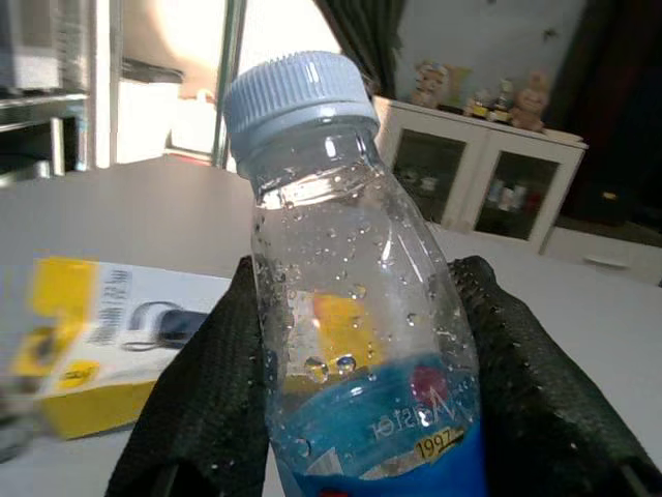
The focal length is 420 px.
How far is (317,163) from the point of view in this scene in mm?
76

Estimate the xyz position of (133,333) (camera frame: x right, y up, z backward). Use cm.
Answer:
(-12.3, -5.6, -25.8)

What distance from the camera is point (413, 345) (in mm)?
68

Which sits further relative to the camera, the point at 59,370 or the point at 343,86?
the point at 59,370

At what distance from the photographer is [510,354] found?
2.57 inches

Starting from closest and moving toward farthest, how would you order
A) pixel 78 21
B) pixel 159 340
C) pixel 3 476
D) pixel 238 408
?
pixel 238 408
pixel 3 476
pixel 159 340
pixel 78 21

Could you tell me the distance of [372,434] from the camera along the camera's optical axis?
64 mm

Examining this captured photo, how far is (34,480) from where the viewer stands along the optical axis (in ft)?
0.635

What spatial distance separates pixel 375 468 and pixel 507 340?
2.8 cm

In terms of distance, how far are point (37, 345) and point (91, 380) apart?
58mm

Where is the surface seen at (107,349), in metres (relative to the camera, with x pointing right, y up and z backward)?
(-0.131, -0.061, -0.241)

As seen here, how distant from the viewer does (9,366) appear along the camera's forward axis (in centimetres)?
25.1

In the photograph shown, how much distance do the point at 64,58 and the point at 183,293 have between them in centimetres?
120.2

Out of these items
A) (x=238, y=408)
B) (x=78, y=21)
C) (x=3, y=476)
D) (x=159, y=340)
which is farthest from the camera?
(x=78, y=21)

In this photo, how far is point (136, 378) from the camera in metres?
0.219

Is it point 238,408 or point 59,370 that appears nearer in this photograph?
point 238,408

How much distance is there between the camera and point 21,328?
281 mm

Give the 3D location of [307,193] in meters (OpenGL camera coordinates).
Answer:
(-0.005, 0.009, -0.076)

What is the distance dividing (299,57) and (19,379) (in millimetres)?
236

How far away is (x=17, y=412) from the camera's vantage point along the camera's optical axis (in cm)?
20.2

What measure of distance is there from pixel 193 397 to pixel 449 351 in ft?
0.132

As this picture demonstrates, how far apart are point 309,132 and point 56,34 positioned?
1.346 metres

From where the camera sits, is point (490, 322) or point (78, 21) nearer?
point (490, 322)
